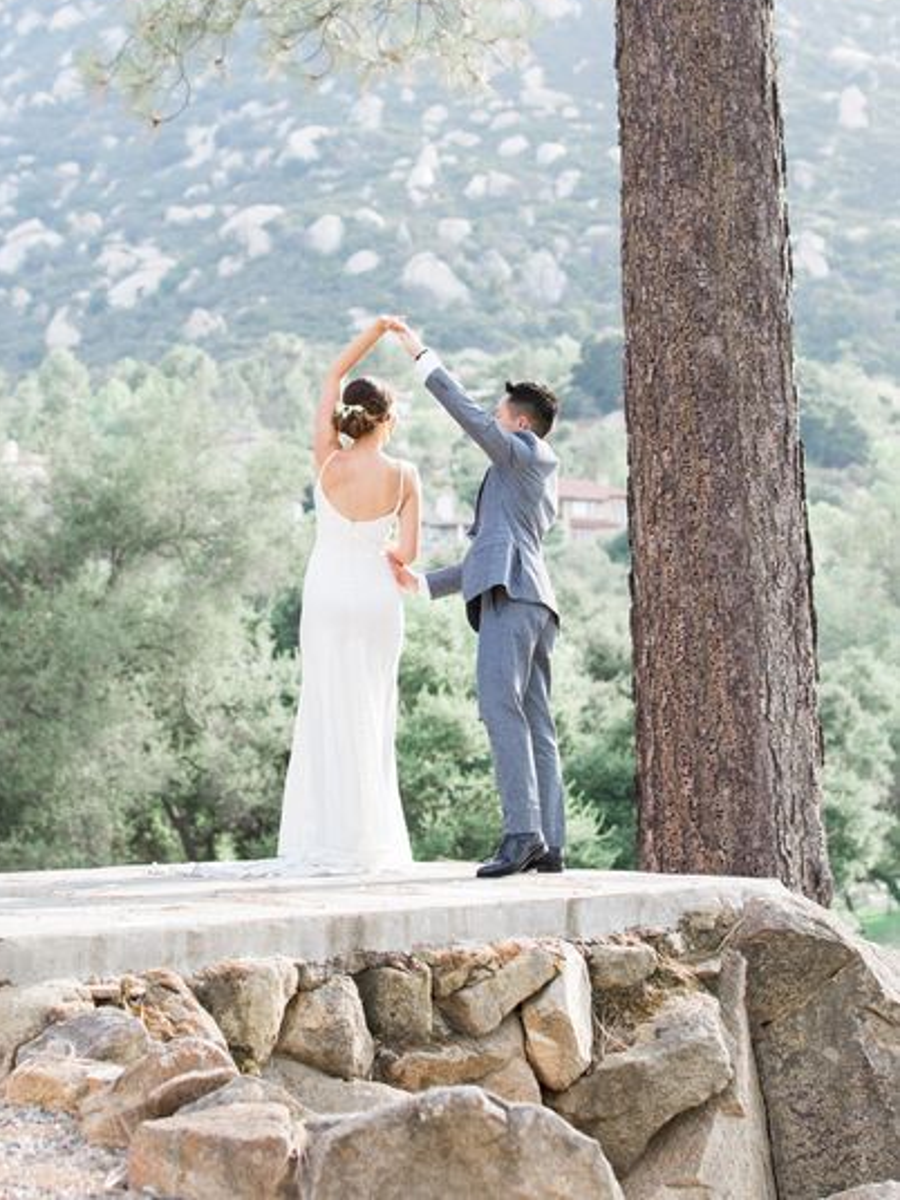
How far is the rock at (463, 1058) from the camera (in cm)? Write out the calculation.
Endpoints: (386, 1080), (523, 1038)
Actual size ~ 30.4 cm
Size in pixels = sqrt((523 - 386)**2 + (1080 - 1038)**2) = 143 px
Focal length ~ 1880 px
Depth = focal length * actual size / size in pixels = 1880 * 30.4 / 143 = 399.7 cm
